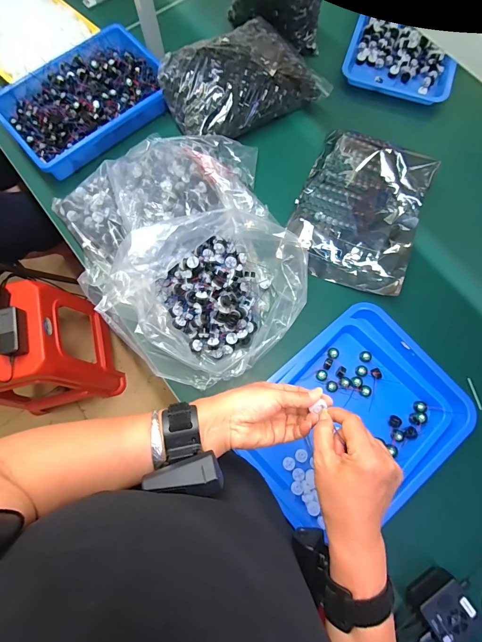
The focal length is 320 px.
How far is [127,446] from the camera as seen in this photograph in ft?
0.967

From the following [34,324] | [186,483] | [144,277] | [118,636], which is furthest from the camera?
[34,324]

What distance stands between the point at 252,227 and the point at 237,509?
47.6 cm

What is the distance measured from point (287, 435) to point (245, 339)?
0.883ft

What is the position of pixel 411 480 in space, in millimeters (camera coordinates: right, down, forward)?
(293, 274, 549)

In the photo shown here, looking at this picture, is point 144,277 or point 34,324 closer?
point 144,277

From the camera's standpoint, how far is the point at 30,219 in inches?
51.49

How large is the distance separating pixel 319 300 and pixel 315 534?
1.568 feet

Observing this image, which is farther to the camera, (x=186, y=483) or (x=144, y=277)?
(x=144, y=277)

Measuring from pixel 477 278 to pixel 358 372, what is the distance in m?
0.375

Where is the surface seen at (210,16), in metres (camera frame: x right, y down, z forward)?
(-0.087, -0.867, 0.909)

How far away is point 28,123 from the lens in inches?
29.48

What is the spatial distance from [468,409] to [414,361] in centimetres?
12.0

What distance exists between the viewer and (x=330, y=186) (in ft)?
2.255

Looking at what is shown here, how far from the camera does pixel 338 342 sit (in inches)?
24.57

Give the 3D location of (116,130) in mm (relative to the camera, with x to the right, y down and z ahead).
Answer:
(-283, -433, 726)

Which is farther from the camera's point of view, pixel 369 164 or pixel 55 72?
pixel 55 72

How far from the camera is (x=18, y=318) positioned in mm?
894

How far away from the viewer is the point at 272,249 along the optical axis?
25.91 inches

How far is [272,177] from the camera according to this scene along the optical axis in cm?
84.0

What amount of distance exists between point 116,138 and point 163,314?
1.533 feet

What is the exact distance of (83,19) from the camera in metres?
0.836

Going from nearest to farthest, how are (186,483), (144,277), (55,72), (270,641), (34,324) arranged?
(270,641), (186,483), (144,277), (55,72), (34,324)
